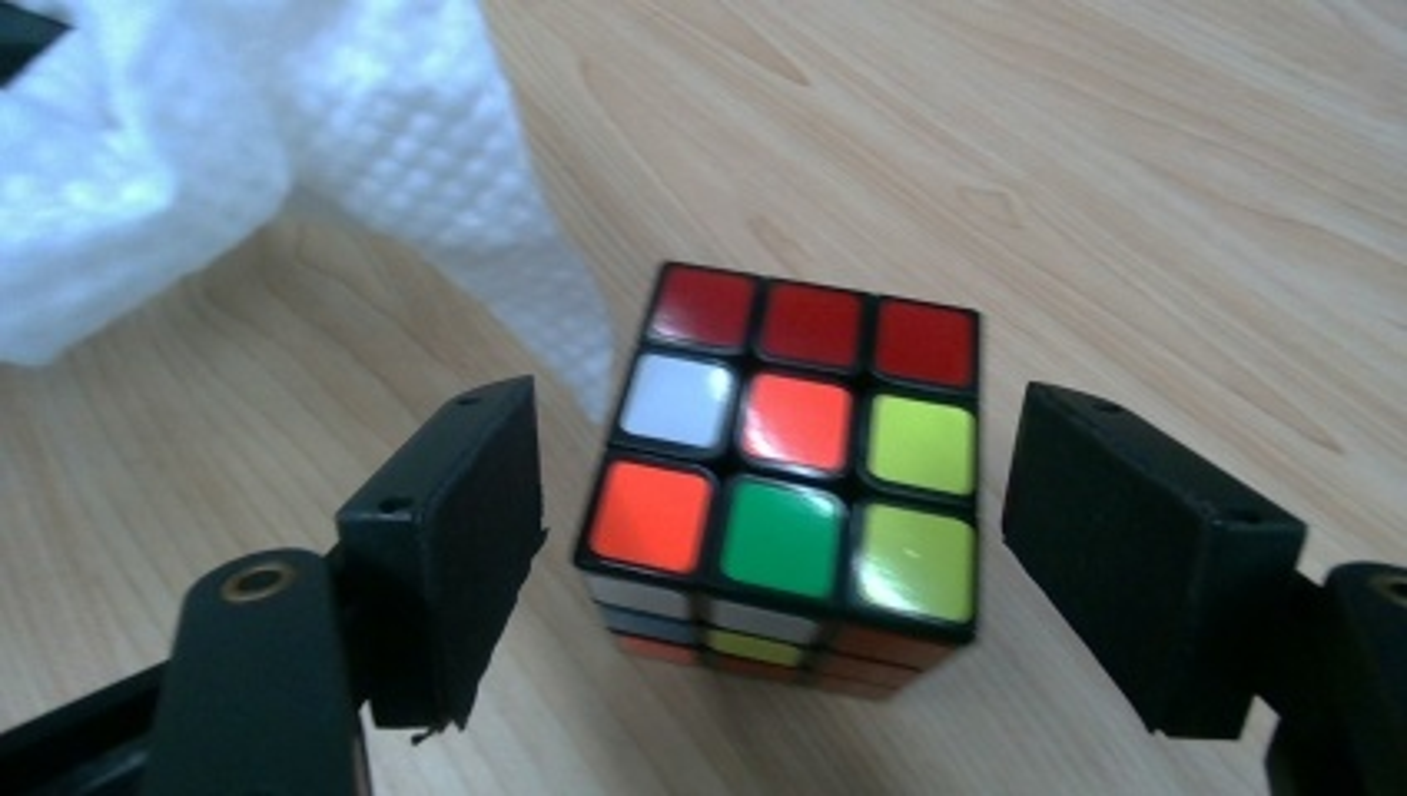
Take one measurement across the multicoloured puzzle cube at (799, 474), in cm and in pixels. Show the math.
Real span ~ 5.2 cm
Endpoints: (610, 444), (976, 503)
Apparent span = sqrt((976 - 610)**2 + (503 - 444)**2) = 371 px
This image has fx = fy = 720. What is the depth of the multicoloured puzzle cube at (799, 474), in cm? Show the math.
Depth = focal length * real span / apparent span = 720 * 5.2 / 371 = 10.1 cm
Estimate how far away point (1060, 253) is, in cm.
19.8
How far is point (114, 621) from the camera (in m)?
0.150
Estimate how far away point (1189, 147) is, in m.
0.218
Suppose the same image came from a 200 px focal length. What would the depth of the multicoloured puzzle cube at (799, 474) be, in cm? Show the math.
Depth = focal length * real span / apparent span = 200 * 5.2 / 371 = 2.8 cm
